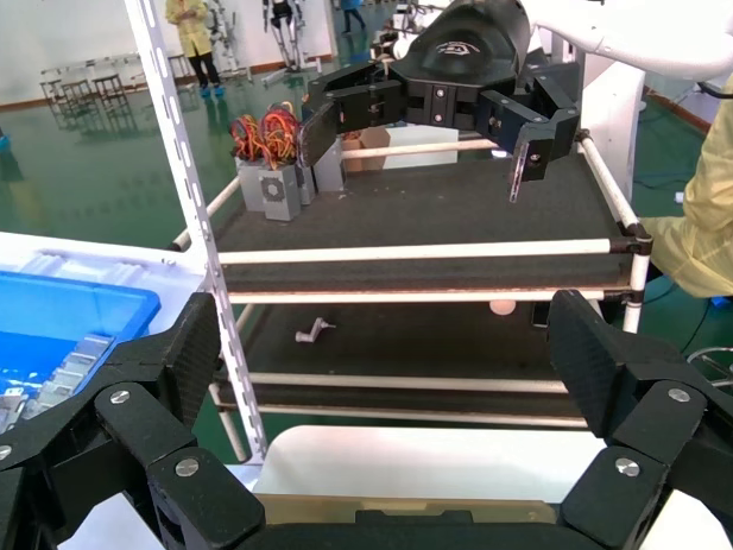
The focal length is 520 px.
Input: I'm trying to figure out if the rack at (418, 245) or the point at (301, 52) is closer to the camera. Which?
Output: The rack at (418, 245)
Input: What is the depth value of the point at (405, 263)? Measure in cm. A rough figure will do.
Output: Around 117 cm
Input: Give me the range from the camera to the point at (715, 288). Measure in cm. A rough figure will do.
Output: Around 137 cm
